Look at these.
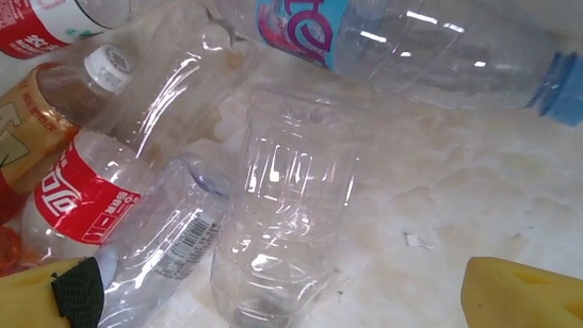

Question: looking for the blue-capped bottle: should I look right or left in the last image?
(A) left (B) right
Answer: B

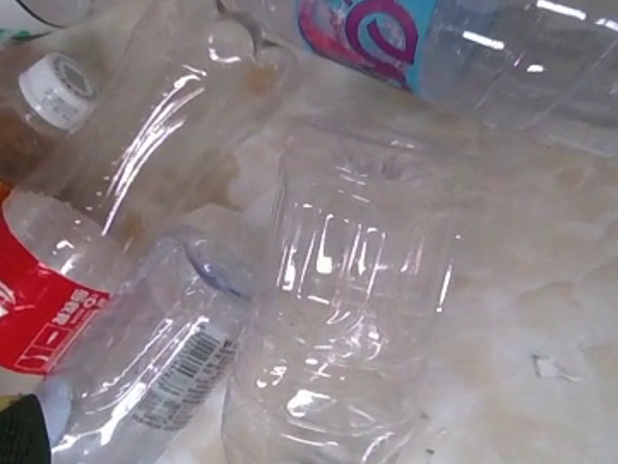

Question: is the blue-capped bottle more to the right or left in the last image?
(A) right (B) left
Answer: A

